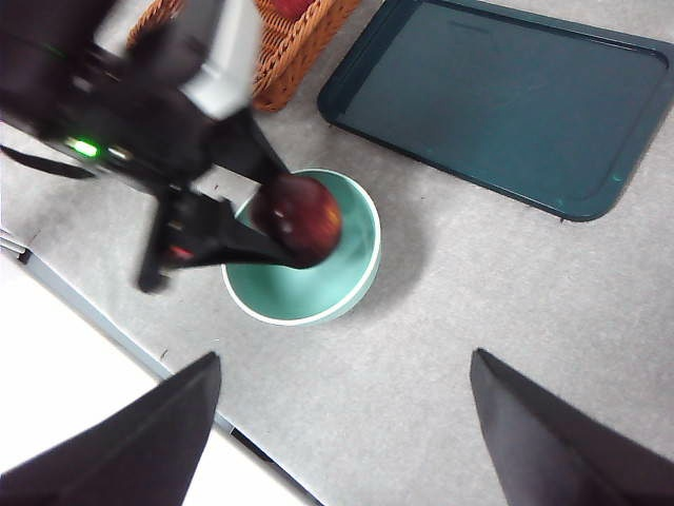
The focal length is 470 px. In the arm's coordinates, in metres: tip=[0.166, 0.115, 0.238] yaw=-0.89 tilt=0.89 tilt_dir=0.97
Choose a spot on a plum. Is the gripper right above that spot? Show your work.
Plum: pixel (298, 219)
Spot straight below the gripper: (454, 442)
Offset right in the image ≈ -0.067 m
Offset up in the image ≈ 0.116 m
Image right, in the arm's axes = (cos(yaw), sin(yaw)) = (cos(-0.89), sin(-0.89)) = (0.629, -0.777)
Image up, in the arm's axes = (-sin(yaw), cos(yaw)) = (0.777, 0.629)
Move = offset right × image right + offset up × image up = -0.067 × (0.629, -0.777) + 0.116 × (0.777, 0.629) = (0.048, 0.125) m
New position = tip + move = (0.166, 0.115) + (0.048, 0.125) = (0.214, 0.240) m
Distance to move = √(0.048² + 0.125²) = 0.134 m
Lined up (within 0.02 m)? 0.134 ≥ 0.02, so no
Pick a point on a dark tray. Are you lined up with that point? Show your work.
Dark tray: pixel (506, 100)
Spot straight below the gripper: (454, 442)
Offset right in the image ≈ 0.069 m
Offset up in the image ≈ 0.258 m
Image right, in the arm's axes = (cos(yaw), sin(yaw)) = (cos(-0.89), sin(-0.89)) = (0.629, -0.777)
Image up, in the arm's axes = (-sin(yaw), cos(yaw)) = (0.777, 0.629)
Move = offset right × image right + offset up × image up = 0.069 × (0.629, -0.777) + 0.258 × (0.777, 0.629) = (0.244, 0.109) m
New position = tip + move = (0.166, 0.115) + (0.244, 0.109) = (0.410, 0.224) m
Distance to move = √(0.244² + 0.109²) = 0.267 m
Lined up (within 0.02 m)? 0.267 ≥ 0.02, so no
